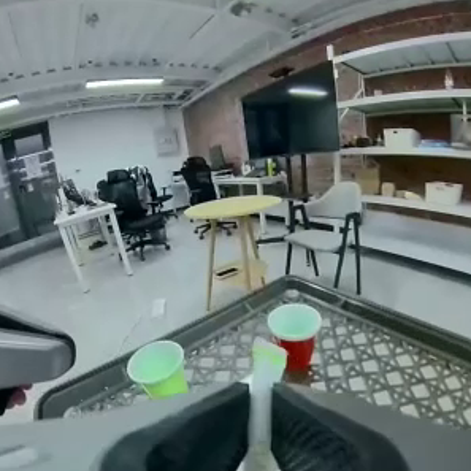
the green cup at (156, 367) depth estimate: 12.2 inches
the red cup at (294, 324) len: 3.9 inches
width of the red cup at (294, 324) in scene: 2.1 inches
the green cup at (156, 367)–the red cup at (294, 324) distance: 8.2 inches
